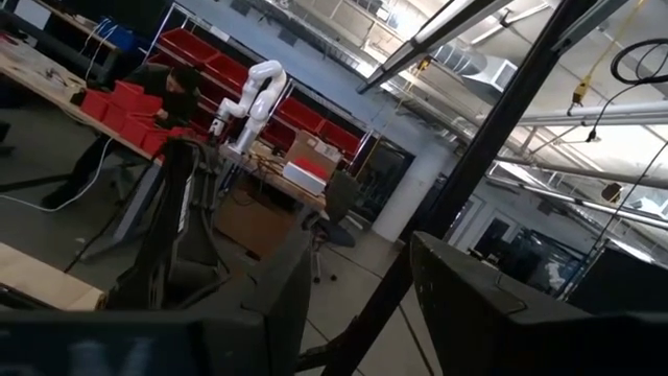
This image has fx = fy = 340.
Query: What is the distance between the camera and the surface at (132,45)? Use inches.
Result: I'd say 145.1 inches.
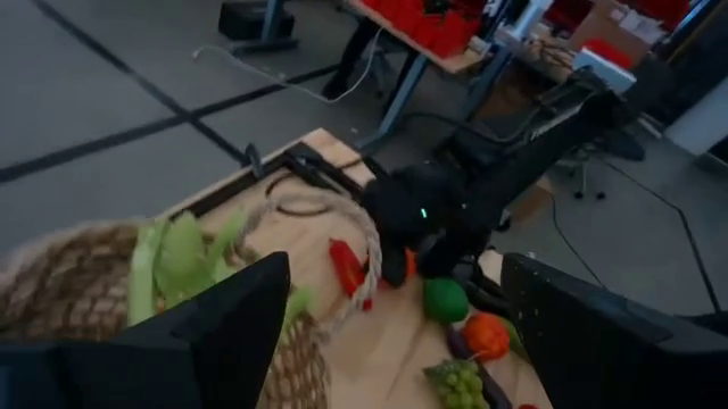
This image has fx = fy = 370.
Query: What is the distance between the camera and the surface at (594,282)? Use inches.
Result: I'd say 97.0 inches.
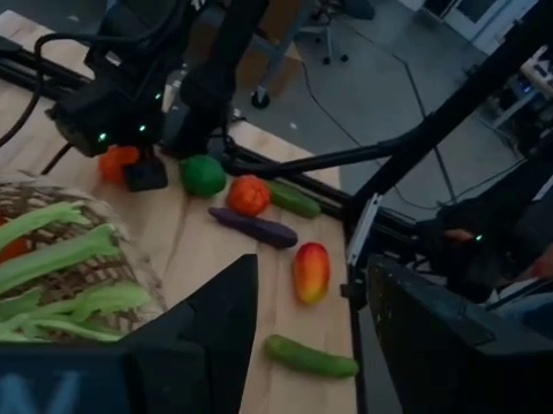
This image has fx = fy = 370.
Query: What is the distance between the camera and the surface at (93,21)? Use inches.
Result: I'd say 88.0 inches.
